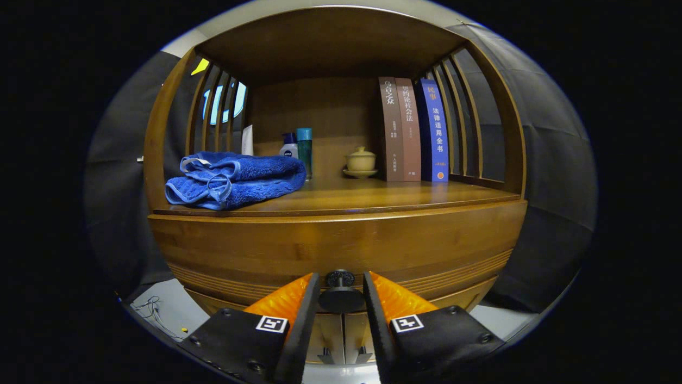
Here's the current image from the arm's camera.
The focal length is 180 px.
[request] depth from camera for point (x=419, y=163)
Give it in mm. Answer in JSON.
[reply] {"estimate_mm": 335}
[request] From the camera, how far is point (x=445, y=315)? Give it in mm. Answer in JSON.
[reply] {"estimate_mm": 54}
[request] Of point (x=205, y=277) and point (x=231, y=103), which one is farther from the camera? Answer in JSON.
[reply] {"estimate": "point (x=231, y=103)"}
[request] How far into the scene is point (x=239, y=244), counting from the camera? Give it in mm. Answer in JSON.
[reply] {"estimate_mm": 133}
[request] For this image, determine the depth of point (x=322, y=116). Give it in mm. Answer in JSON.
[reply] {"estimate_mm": 463}
